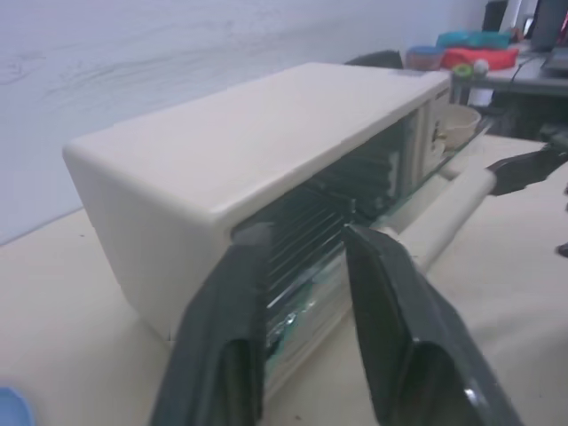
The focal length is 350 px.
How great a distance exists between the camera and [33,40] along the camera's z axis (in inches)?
16.30

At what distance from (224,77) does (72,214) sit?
1.113 ft

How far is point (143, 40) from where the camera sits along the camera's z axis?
499 millimetres

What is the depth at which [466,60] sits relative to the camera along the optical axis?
1.065 meters

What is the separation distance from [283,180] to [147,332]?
238 millimetres

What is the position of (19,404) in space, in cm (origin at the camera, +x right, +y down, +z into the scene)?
(-20.9, 15.1, 27.3)

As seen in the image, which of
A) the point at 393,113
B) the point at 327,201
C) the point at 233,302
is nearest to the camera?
the point at 233,302

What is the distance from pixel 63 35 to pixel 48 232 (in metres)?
0.273

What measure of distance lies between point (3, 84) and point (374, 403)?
0.522 metres

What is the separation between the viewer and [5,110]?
1.362ft

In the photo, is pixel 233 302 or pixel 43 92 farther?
pixel 43 92

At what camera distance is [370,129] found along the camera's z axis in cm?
24.0

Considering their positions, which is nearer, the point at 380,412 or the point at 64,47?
the point at 380,412

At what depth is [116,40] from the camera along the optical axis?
475 mm

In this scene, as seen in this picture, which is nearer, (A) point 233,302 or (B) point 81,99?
(A) point 233,302

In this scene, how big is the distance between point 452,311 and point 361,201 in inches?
13.50

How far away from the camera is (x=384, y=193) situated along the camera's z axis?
375mm

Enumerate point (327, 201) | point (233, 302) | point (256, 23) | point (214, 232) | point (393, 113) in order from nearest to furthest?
1. point (233, 302)
2. point (214, 232)
3. point (393, 113)
4. point (327, 201)
5. point (256, 23)

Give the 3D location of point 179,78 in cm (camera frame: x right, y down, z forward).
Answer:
(-16.6, -21.7, 55.3)

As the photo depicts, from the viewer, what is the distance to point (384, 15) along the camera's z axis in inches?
33.90

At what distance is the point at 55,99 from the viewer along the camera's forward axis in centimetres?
44.7

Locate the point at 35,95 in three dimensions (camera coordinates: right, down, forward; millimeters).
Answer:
(-310, -149, 431)

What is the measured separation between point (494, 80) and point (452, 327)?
1.236 metres
